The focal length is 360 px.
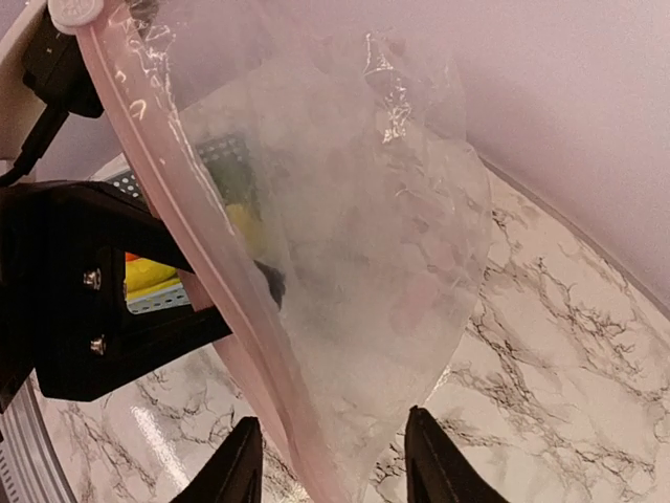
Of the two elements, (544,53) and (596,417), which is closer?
(596,417)

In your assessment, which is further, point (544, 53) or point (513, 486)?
point (544, 53)

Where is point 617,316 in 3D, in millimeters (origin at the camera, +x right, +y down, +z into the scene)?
(357, 84, 338)

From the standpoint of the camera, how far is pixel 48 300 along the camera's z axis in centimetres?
8.2

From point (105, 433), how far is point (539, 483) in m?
0.483

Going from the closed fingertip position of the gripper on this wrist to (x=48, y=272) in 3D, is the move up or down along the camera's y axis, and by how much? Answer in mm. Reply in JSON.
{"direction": "up", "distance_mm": 45}

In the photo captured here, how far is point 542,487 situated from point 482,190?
1.223 feet

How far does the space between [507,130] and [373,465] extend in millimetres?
442

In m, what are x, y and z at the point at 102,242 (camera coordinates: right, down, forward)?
(-0.063, -0.002, 0.088)

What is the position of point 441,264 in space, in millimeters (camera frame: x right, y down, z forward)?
(132, 19, 400)

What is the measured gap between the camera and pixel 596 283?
0.365m

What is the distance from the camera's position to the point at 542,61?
0.327 meters

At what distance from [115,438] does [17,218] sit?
1.297 feet

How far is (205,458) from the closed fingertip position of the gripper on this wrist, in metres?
0.307

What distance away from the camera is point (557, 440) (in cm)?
28.4

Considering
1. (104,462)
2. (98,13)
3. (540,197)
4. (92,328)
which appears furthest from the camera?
(540,197)

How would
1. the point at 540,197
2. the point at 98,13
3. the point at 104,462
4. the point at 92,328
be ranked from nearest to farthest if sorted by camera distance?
the point at 98,13 → the point at 92,328 → the point at 104,462 → the point at 540,197

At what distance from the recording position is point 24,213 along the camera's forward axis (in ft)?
0.211

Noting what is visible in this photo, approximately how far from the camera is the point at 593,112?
1.024 ft

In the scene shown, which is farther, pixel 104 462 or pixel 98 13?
pixel 104 462

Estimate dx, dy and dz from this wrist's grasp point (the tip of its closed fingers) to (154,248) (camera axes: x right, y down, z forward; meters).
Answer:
(-0.051, -0.052, 0.003)

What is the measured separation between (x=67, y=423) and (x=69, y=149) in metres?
0.513

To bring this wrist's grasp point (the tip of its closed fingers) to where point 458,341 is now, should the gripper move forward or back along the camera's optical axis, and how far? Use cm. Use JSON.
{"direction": "forward", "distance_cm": 26.4}

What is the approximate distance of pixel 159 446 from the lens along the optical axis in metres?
0.326

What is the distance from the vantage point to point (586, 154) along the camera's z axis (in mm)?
352

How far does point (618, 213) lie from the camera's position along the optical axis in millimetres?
353
